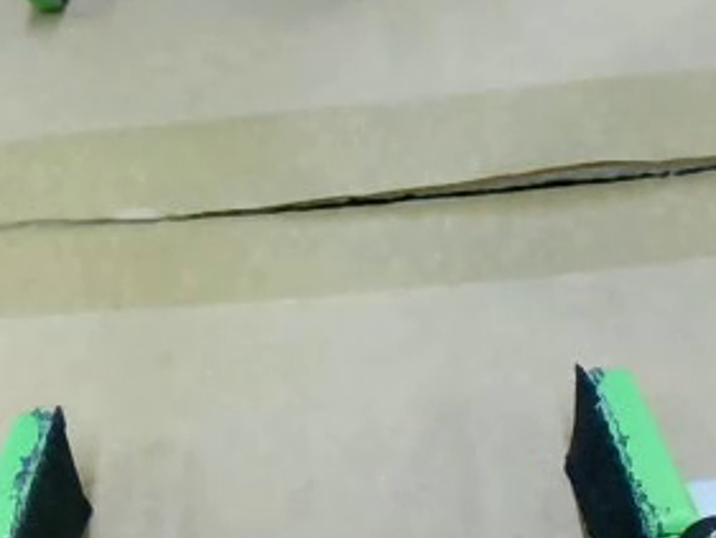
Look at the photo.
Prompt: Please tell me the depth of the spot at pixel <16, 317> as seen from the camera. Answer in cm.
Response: 17.6 centimetres

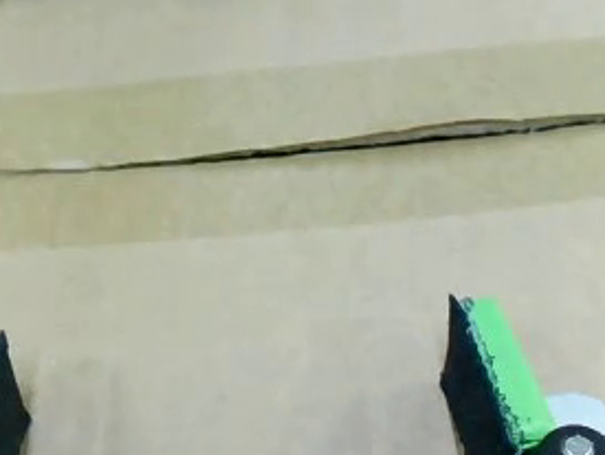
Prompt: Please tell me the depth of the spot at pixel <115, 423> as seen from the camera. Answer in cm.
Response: 14.6 centimetres

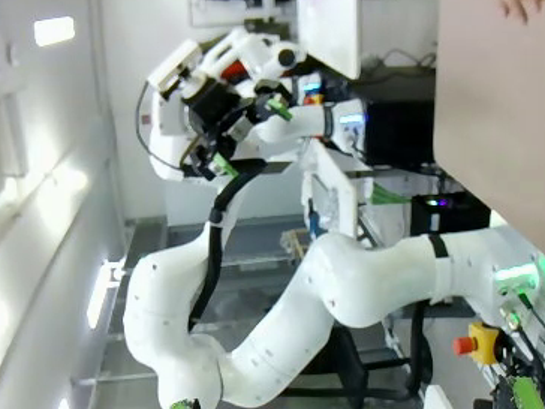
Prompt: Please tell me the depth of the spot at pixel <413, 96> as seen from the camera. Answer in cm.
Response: 194.6 centimetres

